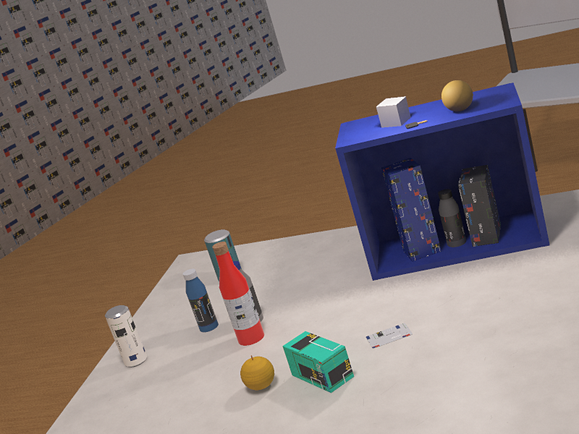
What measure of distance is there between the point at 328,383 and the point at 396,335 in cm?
20.6

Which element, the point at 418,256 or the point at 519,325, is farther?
the point at 418,256

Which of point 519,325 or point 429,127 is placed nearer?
point 519,325

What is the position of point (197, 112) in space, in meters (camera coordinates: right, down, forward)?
(-0.639, -0.730, 6.423)

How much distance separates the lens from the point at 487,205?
6.653 feet

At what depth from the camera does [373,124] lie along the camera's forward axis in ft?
6.78

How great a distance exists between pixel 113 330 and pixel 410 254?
685 mm

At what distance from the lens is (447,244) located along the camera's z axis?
6.952 ft

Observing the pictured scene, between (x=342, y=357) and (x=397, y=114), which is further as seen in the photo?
(x=397, y=114)

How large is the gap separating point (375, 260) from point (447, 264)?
6.53 inches

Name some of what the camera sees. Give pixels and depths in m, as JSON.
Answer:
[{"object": "ball", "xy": [457, 95], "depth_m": 1.933}, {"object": "bottle", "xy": [451, 219], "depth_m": 2.077}]

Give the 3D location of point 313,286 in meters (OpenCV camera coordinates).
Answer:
(0.057, 0.164, 2.157)

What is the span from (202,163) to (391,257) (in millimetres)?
3582

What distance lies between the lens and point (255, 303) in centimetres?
205.4

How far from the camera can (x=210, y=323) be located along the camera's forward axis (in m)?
2.09

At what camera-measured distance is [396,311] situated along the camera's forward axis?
193.8cm

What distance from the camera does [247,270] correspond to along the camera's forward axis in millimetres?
2350

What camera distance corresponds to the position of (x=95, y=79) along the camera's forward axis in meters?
5.63
